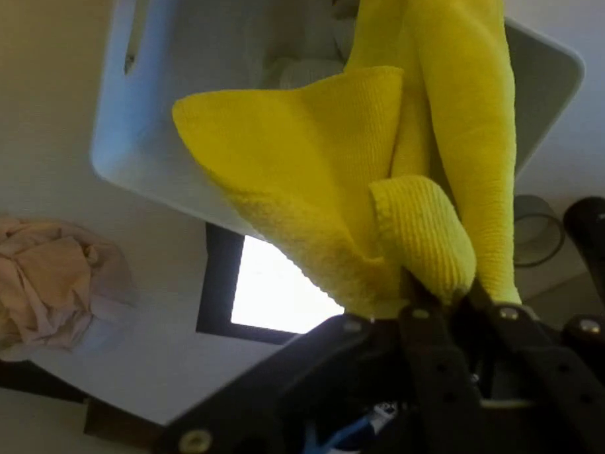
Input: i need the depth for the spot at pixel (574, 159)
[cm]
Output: 58.9 cm.
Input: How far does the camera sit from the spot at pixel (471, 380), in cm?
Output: 9.1 cm.
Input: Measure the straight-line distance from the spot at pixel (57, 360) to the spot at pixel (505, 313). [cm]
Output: 96.6 cm.
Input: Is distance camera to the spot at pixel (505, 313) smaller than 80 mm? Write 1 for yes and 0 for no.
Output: 0
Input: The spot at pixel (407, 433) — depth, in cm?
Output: 8.7 cm.
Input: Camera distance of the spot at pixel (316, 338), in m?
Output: 0.115 m.
